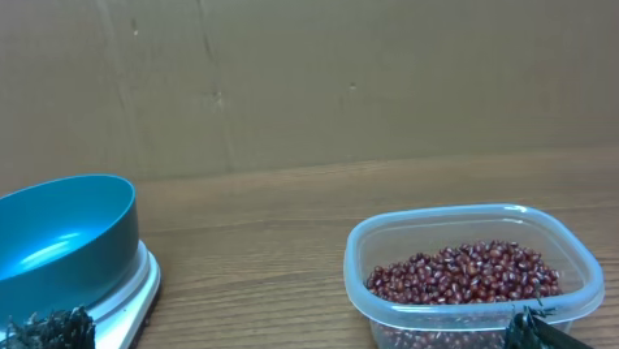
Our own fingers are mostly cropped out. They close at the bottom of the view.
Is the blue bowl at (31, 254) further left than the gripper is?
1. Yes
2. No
1
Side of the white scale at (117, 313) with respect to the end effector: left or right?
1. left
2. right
1
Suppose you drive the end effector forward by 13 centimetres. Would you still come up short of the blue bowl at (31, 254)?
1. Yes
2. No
1
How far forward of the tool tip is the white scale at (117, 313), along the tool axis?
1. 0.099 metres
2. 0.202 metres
2
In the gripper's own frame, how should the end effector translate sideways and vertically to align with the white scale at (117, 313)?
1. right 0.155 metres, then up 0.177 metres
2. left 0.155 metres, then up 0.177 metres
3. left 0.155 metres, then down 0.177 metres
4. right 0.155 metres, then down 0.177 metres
3
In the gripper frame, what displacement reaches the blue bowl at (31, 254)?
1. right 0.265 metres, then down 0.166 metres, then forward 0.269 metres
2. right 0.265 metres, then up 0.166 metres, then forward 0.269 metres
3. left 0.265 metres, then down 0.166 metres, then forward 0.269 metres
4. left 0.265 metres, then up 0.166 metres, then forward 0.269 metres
3
